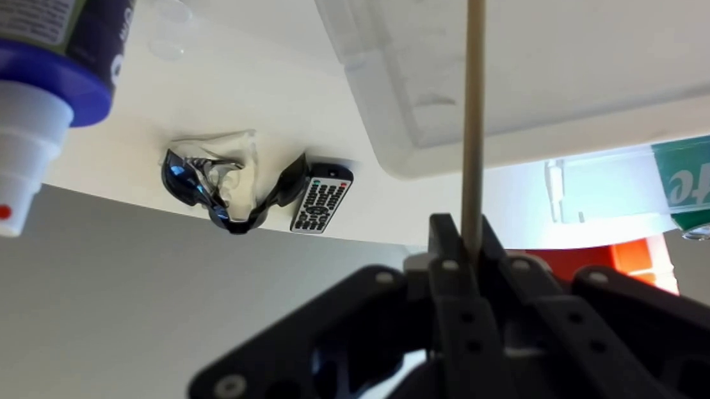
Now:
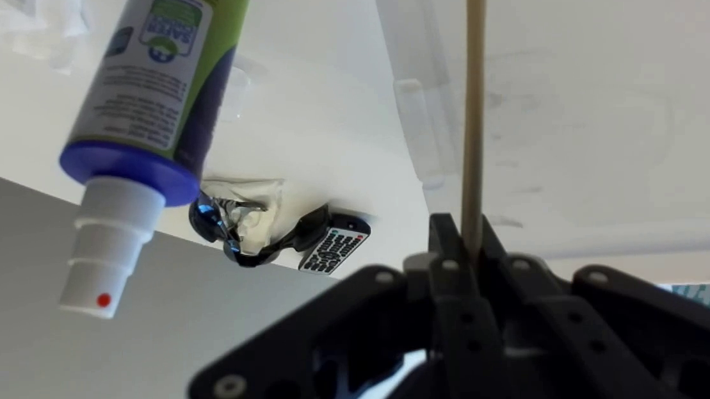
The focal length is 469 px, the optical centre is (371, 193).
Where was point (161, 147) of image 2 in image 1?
[49, 42]
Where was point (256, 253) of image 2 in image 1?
[245, 219]
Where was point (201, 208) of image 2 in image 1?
[174, 170]
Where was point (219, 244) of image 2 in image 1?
[203, 211]
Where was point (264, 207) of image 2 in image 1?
[239, 163]
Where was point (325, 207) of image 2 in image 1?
[303, 157]
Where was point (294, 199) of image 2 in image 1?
[270, 153]
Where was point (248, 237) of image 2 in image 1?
[233, 202]
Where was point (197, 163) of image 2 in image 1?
[101, 65]
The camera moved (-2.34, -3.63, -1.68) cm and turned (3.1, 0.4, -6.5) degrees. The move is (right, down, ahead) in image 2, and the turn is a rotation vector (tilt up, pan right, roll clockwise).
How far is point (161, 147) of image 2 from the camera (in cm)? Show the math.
Match in image 1: (49, 42)
Lens distortion: small
Corrected for the turn = (49, 42) rotated by (-3.1, -0.4, 6.5) degrees = (67, 34)
Parallax in y = 34 - 147 = -113 px
Pixels from centre = 34 - 193 = -159 px
Depth = (focal length * move down - pixels from centre * move ahead) / parallax = (469 * (-3.63) - (-159) * (-1.68)) / (-113) = (-1702.47 - 267.12) / (-113) = -1969.59 / (-113) = 17.4 cm
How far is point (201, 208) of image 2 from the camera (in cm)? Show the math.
Match in image 1: (174, 170)
Lens distortion: small
Corrected for the turn = (174, 170) rotated by (-3.1, -0.4, 6.5) degrees = (173, 173)
Parallax in y = 173 - 208 = -35 px
Pixels from centre = 173 - 193 = -20 px
Depth = (focal length * move down - pixels from centre * move ahead) / parallax = (469 * (-3.63) - (-20) * (-1.68)) / (-35) = (-1702.47 - 33.6) / (-35) = -1736.07 / (-35) = 49.6 cm
